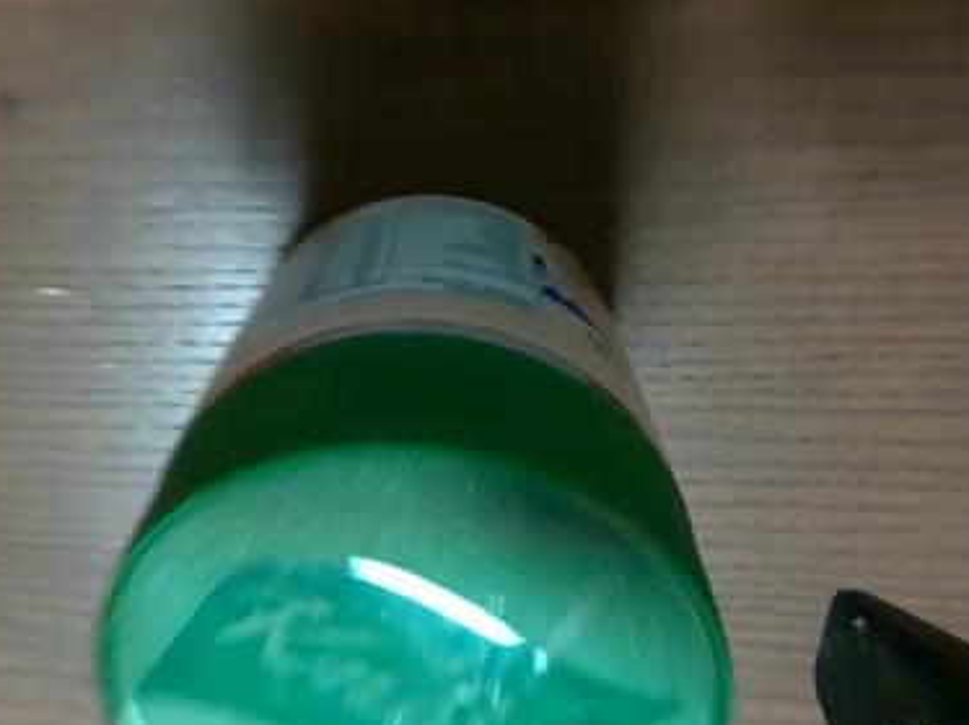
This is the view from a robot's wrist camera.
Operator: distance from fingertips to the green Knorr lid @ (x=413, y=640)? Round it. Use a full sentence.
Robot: From the fingertips, the distance to the green Knorr lid @ (x=413, y=640) comes to 2 cm.
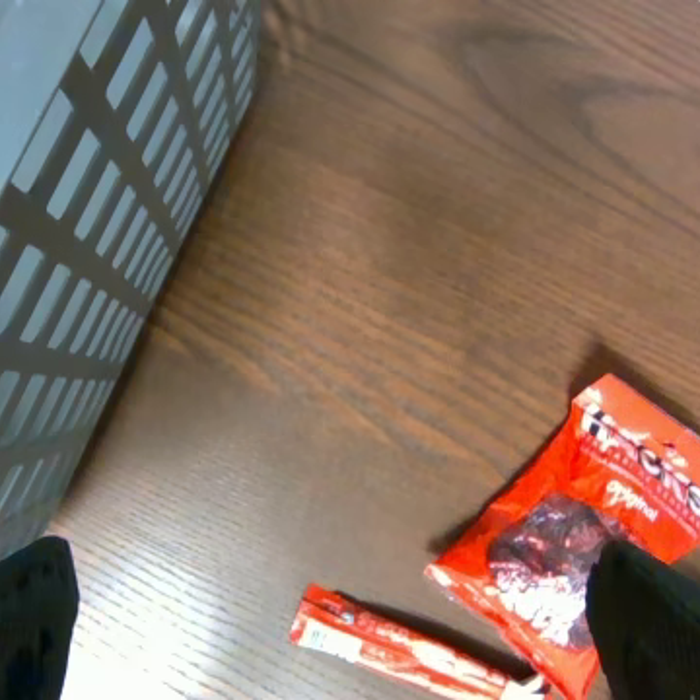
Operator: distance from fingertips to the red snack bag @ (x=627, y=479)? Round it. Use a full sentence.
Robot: From the fingertips, the distance to the red snack bag @ (x=627, y=479) comes to 30 cm.
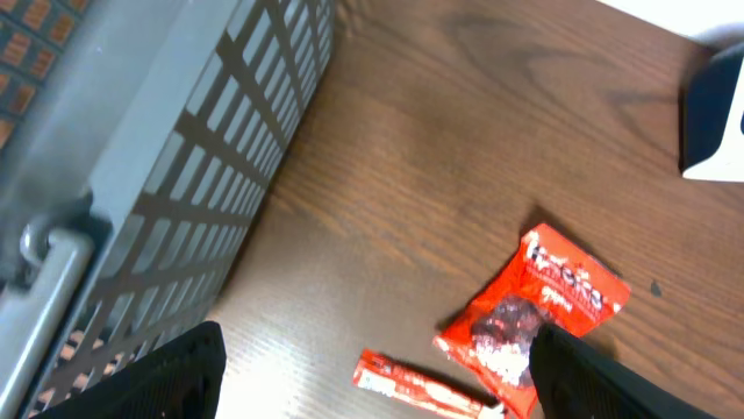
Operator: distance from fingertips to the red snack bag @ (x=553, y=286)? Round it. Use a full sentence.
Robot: From the fingertips, the distance to the red snack bag @ (x=553, y=286) comes to 30 cm.
